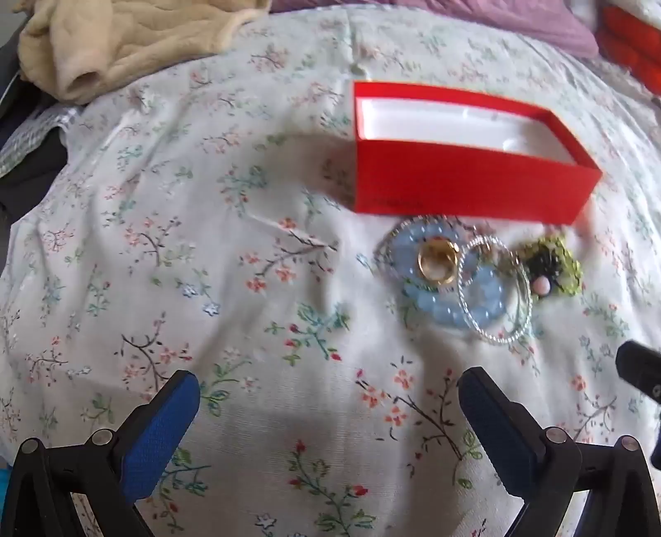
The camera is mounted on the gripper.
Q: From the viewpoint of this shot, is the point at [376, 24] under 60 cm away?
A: Yes
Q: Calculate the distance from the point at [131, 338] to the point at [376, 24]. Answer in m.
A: My estimate is 0.466 m.
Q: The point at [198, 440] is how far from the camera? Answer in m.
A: It's roughly 0.127 m from the lens.
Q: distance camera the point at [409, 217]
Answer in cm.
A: Close to 19.5 cm.
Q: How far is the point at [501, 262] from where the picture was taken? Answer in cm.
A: It's 17.1 cm away.
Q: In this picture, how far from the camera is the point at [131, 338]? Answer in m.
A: It's 0.164 m away.
